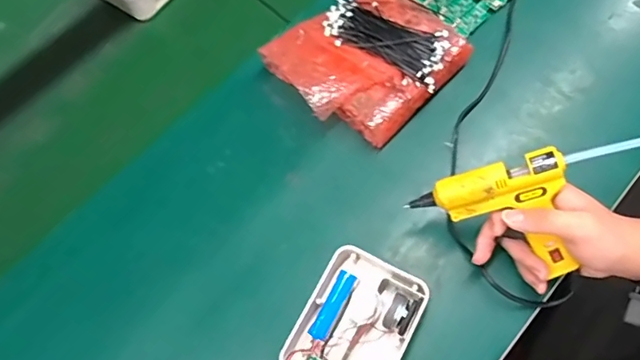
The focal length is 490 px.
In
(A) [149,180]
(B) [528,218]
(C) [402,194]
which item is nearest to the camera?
(B) [528,218]

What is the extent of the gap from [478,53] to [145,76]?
421 mm

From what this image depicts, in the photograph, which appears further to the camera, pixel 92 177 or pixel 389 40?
pixel 92 177

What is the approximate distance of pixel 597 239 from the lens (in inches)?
15.46

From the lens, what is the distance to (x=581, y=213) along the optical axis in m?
0.396

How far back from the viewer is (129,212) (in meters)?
0.629

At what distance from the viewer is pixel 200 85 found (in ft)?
2.126

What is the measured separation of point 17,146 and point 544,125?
0.632 m

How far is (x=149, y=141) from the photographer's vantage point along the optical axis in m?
0.649

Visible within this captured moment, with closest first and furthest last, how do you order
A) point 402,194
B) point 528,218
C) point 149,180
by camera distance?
point 528,218 < point 402,194 < point 149,180

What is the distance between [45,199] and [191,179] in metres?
0.165

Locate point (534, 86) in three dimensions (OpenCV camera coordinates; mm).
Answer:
(258, -112, 548)

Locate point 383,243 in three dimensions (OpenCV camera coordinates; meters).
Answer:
(0.071, 0.069, 0.525)

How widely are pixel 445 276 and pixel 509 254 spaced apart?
6.8 cm

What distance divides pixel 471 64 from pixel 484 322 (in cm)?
31.0

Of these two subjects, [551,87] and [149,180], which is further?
[149,180]

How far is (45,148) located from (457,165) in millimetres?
497

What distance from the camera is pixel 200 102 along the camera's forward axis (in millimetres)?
646

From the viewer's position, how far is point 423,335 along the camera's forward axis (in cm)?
45.7

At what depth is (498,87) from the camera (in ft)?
1.830

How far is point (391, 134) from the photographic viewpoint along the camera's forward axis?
536mm

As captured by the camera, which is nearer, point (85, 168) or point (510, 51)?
point (510, 51)

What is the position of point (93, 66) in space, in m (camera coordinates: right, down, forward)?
(-0.280, -0.145, 0.673)
